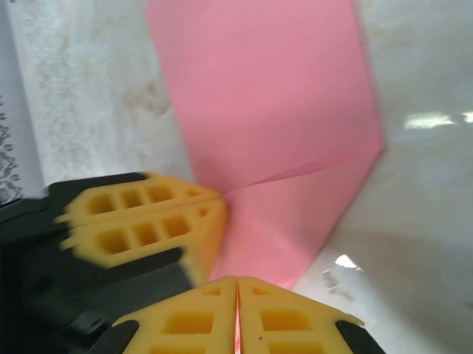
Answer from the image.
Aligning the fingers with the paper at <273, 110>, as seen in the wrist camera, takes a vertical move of 0.049m up.
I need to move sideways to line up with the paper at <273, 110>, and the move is 0.013m to the right.
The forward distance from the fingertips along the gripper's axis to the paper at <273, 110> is 0.039m.
